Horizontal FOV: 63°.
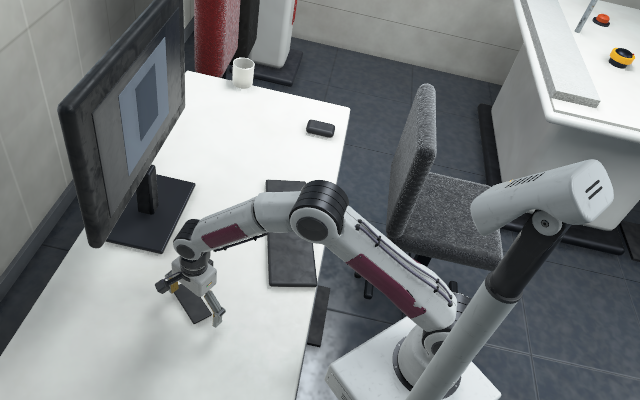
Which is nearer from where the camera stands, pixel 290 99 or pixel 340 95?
pixel 290 99

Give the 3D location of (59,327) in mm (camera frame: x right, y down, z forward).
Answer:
(-645, 316, 1286)

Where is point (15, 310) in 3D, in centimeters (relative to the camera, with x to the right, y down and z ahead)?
(-122.6, 44.5, 209.0)

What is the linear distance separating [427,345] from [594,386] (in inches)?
64.77

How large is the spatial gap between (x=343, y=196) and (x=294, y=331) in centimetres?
55.2

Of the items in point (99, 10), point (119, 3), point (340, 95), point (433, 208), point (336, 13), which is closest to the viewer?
point (433, 208)

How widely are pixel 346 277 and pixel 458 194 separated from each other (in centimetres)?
67.3

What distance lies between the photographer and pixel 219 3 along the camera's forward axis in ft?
7.095

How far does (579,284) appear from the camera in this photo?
2.699 m

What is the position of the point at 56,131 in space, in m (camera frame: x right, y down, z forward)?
(-1.153, -0.300, 2.271)

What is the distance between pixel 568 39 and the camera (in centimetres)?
262.0

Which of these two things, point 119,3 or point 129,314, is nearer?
point 129,314

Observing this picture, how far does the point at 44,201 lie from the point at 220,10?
45.05 inches

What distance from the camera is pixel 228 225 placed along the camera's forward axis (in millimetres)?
1051

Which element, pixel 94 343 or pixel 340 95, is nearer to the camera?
pixel 94 343

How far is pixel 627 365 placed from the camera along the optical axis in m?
2.396

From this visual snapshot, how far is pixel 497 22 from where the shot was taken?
3.690m

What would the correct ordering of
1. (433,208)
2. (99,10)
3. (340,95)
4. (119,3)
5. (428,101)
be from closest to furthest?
(428,101), (433,208), (99,10), (119,3), (340,95)

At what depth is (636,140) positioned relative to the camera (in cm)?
222.0

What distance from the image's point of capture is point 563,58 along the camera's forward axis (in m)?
2.459

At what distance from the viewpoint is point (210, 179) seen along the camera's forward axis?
1730mm

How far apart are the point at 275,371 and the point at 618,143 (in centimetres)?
208.2

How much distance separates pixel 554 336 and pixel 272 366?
168.3 cm
